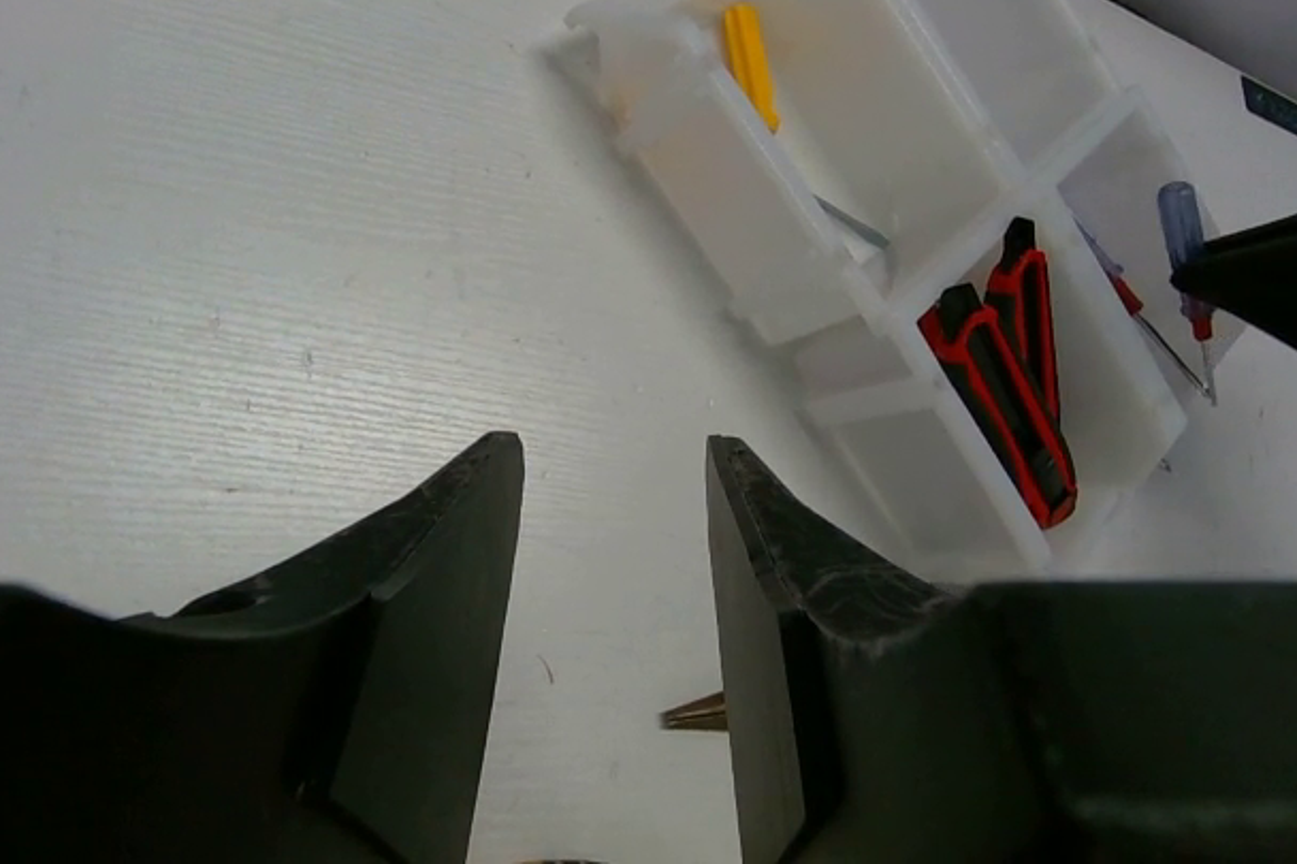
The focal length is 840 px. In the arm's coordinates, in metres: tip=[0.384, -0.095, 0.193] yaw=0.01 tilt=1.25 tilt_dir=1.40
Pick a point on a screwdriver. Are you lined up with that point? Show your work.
Screwdriver: pixel (1180, 218)
Where the gripper would land if lowered straight down: (394, 544)
Offset right in the picture ≈ 0.337 m
Offset up in the picture ≈ 0.162 m
Picture right, in the arm's axes = (cos(yaw), sin(yaw)) = (cos(0.01), sin(0.01)) = (1.000, 0.010)
Picture up, in the arm's axes = (-sin(yaw), cos(yaw)) = (-0.010, 1.000)
Move = offset right × picture right + offset up × picture up = 0.337 × (1.000, 0.010) + 0.162 × (-0.010, 1.000) = (0.335, 0.165) m
Goal = tip + move = (0.384, -0.095) + (0.335, 0.165) = (0.719, 0.070) m
Distance to move = √(0.335² + 0.165²) = 0.373 m
Lined up (within 0.02 m)? 0.373 ≥ 0.02, so no
